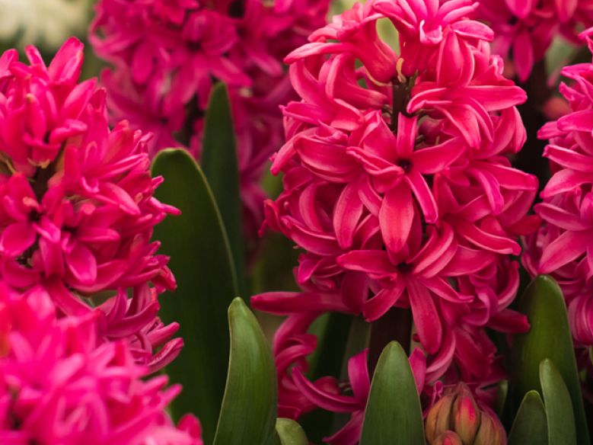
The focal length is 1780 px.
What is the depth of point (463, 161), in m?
0.48
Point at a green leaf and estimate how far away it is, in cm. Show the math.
Position in the image: (224, 173)
Opposite edges: (215, 85), (246, 299)
Size in pixels = √((246 - 215)² + (299 - 85)²) = 216 px
Real size ≈ 7.0 cm
Distance = focal length · real size / size in pixels = 1780 · 7.0 / 216 = 57.7 cm
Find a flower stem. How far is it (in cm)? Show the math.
Position in the image: (389, 334)
Opposite edges: (368, 370), (409, 309)
Size in pixels = √((409 - 368)² + (370 - 309)²) = 73 px
Real size ≈ 2.0 cm
Distance = focal length · real size / size in pixels = 1780 · 2.0 / 73 = 48.8 cm
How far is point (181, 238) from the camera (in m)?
0.54
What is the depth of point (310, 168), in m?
0.48
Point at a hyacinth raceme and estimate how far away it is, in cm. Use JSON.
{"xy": [403, 184], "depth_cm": 47.2}
